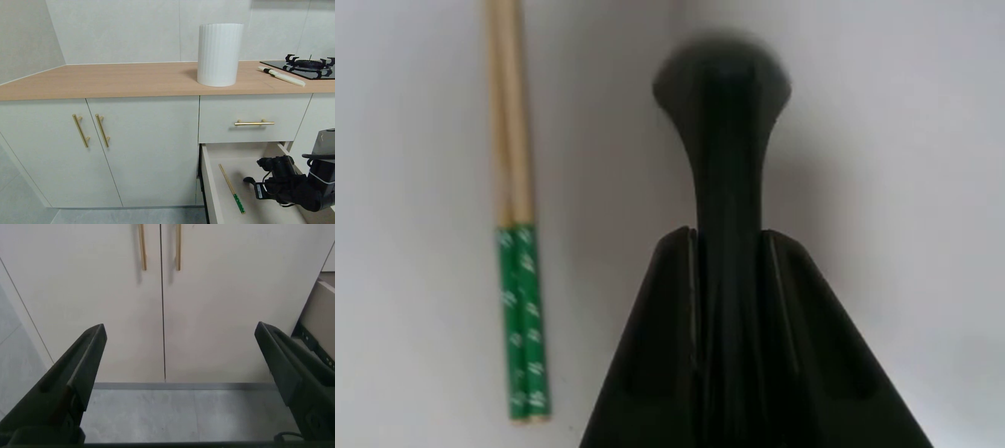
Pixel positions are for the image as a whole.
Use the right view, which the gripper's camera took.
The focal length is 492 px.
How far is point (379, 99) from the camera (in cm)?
20.4
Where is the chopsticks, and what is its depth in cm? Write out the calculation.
Location: (514, 216)
Opposite edges: (496, 205), (534, 202)
Size in pixels = √((534 - 496)² + (205 - 202)²) = 38 px
True size ≈ 1.6 cm
Distance from the camera = focal length × true size / size in pixels = 492 × 1.6 / 38 = 20.7 cm
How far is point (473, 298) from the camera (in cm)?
21.4
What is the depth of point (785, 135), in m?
0.197
